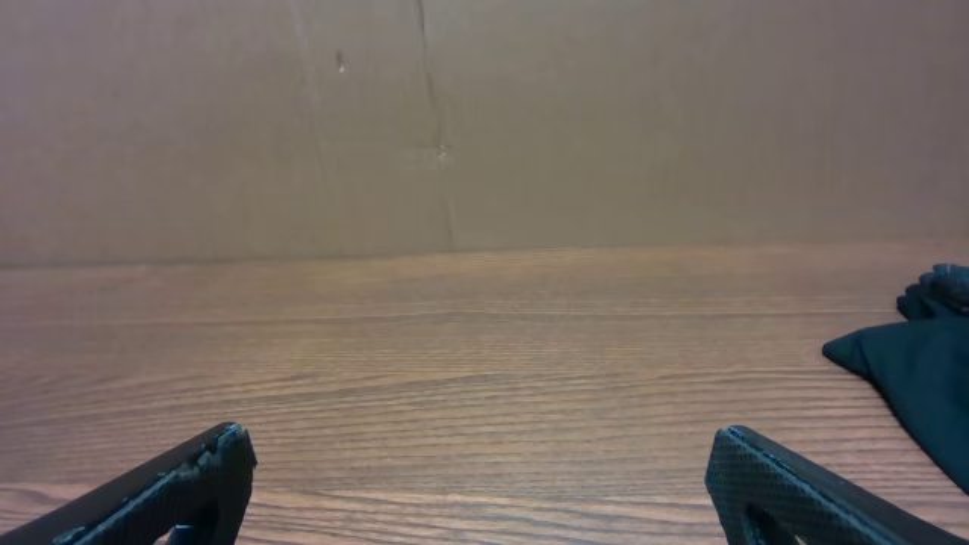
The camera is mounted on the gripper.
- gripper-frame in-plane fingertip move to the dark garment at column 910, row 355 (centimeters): right 31.1, down 13.2
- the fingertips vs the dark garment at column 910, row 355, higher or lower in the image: lower
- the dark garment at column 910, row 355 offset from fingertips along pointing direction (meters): 0.227
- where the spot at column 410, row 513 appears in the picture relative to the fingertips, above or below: below
